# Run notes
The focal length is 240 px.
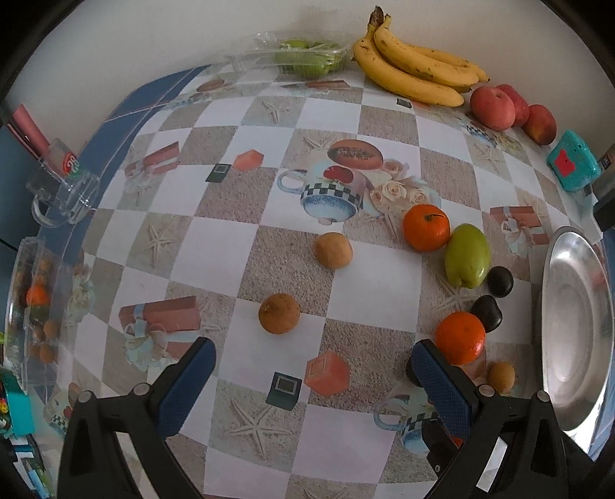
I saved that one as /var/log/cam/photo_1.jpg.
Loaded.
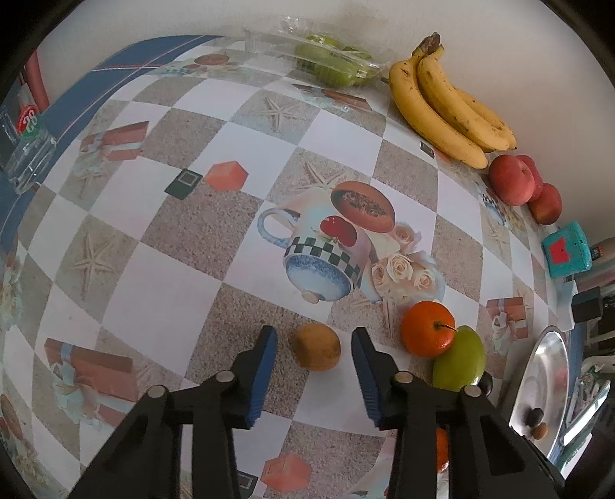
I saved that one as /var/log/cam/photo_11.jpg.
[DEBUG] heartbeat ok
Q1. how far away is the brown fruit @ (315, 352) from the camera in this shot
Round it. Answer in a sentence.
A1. I'd say 11 cm.

